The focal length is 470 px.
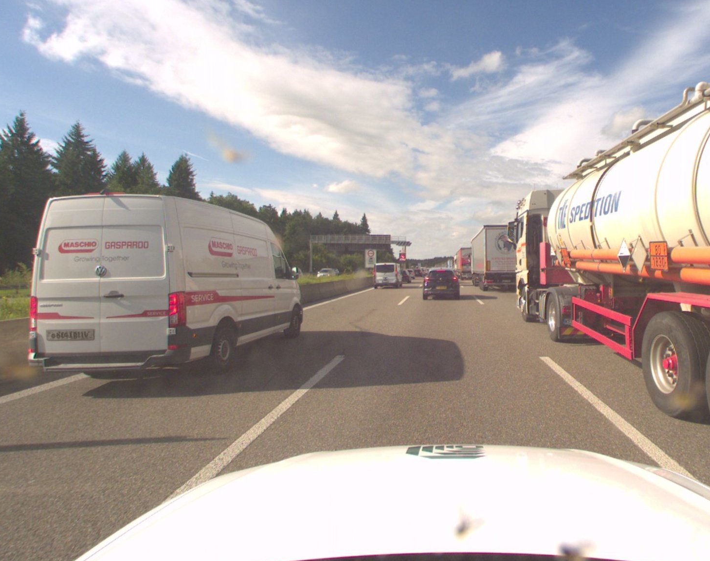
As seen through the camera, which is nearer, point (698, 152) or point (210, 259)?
point (698, 152)

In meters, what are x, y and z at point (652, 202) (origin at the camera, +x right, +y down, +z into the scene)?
(3.38, -0.87, 4.82)

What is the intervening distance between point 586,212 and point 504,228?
20.1 meters

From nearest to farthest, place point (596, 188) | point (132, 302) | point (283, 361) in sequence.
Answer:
point (132, 302), point (596, 188), point (283, 361)

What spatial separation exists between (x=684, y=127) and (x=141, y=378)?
6.83 metres

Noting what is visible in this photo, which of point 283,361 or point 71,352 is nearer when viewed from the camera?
point 71,352

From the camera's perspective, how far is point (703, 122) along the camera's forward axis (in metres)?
4.19

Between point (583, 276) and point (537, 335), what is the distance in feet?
5.18

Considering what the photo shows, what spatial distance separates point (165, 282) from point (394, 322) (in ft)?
26.7

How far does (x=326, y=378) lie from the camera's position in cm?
688

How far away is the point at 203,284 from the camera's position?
22.9 feet

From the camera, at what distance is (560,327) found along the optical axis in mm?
8361

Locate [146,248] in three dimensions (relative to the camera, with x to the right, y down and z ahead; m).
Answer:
(-2.36, -0.38, 6.06)

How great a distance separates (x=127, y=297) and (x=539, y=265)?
9.44 m

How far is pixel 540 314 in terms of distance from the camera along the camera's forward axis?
10.6 metres

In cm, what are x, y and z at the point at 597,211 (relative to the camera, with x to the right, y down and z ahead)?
(373, -104, 668)

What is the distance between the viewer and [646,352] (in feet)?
15.6

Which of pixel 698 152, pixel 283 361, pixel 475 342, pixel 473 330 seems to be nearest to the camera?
pixel 698 152

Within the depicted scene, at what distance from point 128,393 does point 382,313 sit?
35.0 feet

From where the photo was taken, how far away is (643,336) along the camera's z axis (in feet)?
15.5

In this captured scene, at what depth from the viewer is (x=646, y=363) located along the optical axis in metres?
4.70

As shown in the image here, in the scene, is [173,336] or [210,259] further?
[210,259]

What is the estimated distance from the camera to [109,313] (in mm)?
6075
